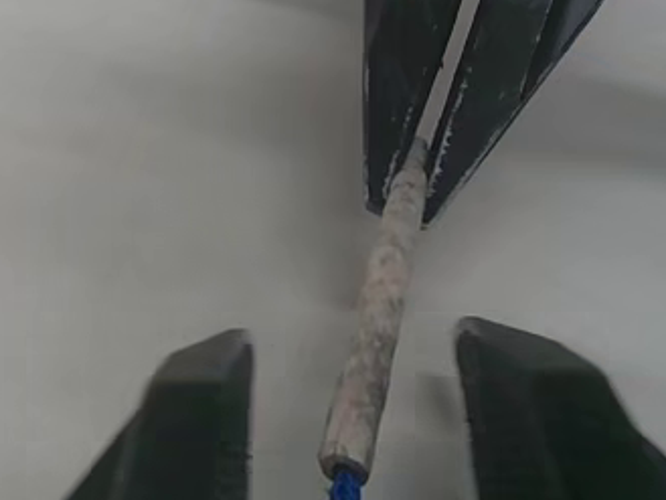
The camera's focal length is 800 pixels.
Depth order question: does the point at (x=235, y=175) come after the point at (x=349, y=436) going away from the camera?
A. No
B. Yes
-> B. Yes
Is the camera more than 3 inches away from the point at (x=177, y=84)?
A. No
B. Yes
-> B. Yes
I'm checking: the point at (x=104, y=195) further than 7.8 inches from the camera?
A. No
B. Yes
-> A. No
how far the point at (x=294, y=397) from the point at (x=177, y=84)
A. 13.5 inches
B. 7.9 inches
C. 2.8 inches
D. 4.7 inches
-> C. 2.8 inches
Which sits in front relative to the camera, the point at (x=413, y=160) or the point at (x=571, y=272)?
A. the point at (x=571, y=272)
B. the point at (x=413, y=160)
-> B. the point at (x=413, y=160)
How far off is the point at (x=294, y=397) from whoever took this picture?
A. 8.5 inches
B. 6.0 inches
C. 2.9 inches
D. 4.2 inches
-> D. 4.2 inches
